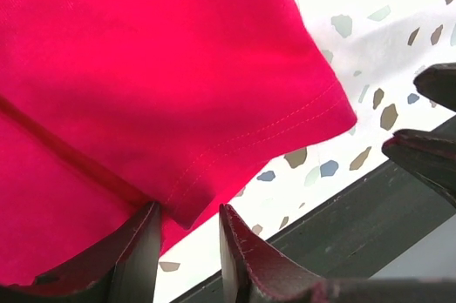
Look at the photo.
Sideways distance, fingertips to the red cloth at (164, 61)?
left by 0.8 cm
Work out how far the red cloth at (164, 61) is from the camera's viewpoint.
~12.6 cm
